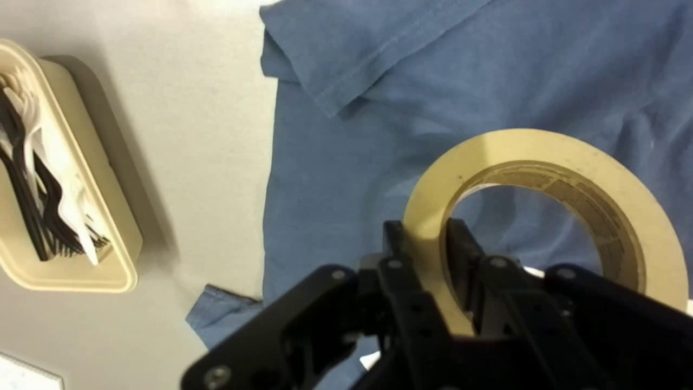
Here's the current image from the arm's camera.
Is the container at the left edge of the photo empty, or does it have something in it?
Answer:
It has black and white plastic cutlery in it.
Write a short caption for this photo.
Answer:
Gripper holding a tape roll over blue fabric
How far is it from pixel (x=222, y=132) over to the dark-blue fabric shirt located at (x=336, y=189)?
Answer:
Between pixel (x=222, y=132) and the dark-blue fabric shirt located at (x=336, y=189), the distance is 106 mm.
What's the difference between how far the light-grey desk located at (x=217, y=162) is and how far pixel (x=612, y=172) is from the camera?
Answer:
Compared with pixel (x=612, y=172), the light-grey desk located at (x=217, y=162) is farther from the lens by 182 mm.
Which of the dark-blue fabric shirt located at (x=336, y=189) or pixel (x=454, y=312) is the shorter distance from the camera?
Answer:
In the comparison between the dark-blue fabric shirt located at (x=336, y=189) and pixel (x=454, y=312), the closer to the camera is pixel (x=454, y=312).
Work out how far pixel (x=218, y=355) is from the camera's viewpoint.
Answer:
From where the picture was taken, pixel (x=218, y=355) is about 89 mm away.
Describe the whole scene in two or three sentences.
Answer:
A black robotic gripper holds a roll of pale yellow tape above a piece of blue fabric, which looks like a garment. The fabric lies on a light-coloured surface. To the left is a cream plastic container holding black and white plastic cutlery.
